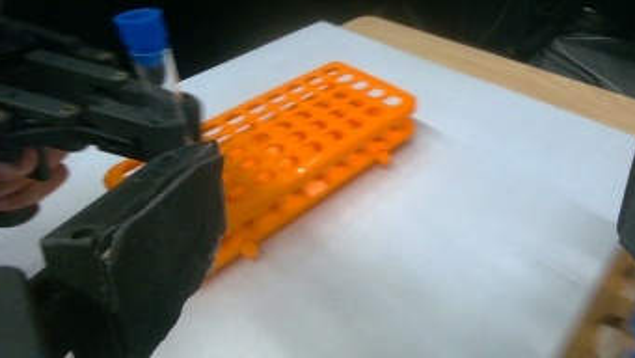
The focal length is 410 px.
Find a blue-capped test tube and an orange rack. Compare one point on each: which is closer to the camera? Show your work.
Blue-capped test tube: pixel (140, 25), depth ≈ 15.9 cm
Orange rack: pixel (306, 135), depth ≈ 33.9 cm
Compare the depths: 15.9 < 33.9
Closer to the camera: blue-capped test tube
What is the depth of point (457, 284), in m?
0.272
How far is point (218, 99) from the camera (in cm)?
48.7
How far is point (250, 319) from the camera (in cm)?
26.4
